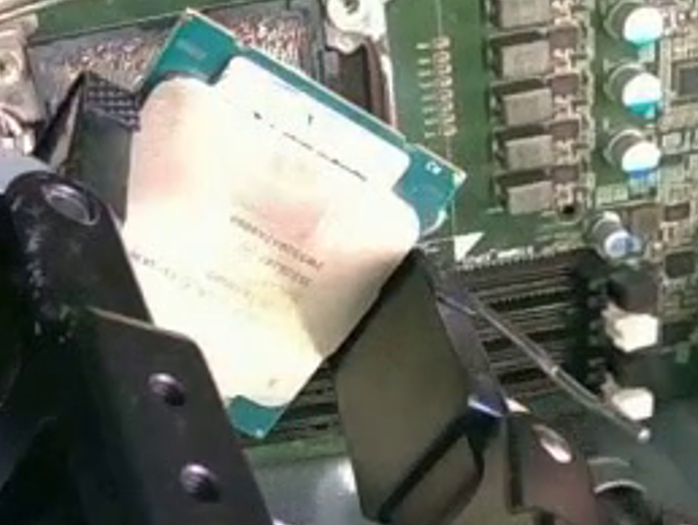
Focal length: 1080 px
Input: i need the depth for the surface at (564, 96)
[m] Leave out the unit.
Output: 0.236
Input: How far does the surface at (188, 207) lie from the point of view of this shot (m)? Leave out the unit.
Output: 0.145
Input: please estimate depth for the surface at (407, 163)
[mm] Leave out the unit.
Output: 151
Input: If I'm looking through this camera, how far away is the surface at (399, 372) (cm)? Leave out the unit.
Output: 14.5
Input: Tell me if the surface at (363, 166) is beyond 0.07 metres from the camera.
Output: yes
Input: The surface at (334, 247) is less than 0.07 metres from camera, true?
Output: no
